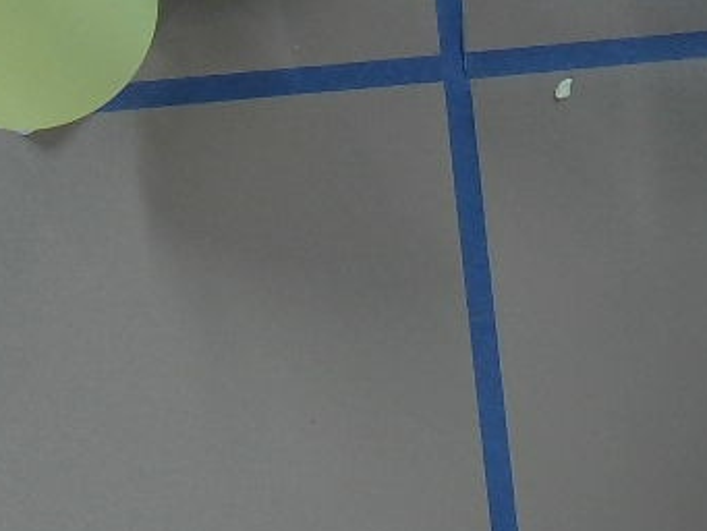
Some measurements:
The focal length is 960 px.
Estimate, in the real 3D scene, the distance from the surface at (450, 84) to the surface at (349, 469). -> Estimated: 14.6 cm.
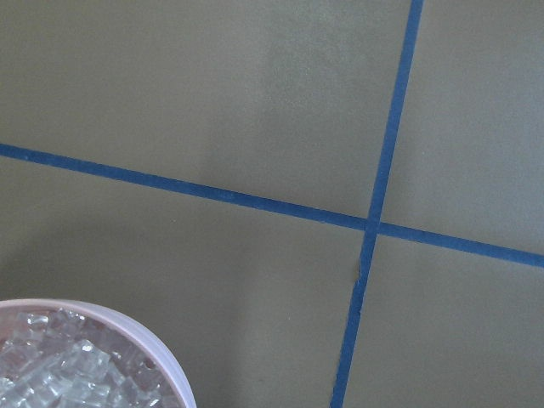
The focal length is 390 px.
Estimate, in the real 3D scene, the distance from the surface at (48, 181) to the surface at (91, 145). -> Estimated: 4.5 cm.
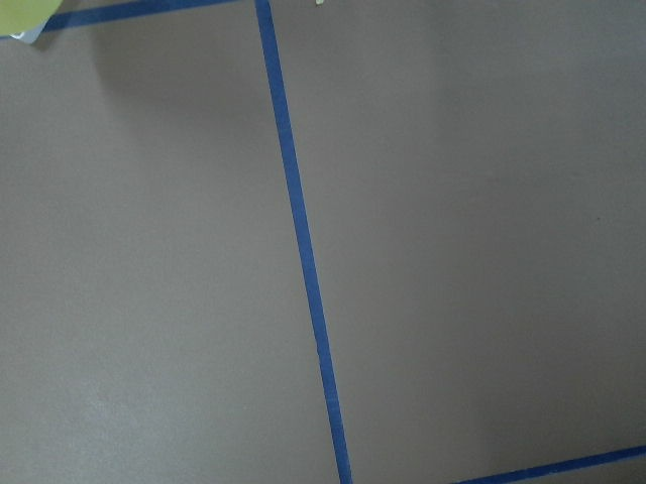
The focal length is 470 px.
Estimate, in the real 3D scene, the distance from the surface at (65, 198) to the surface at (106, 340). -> Estimated: 10.7 cm.
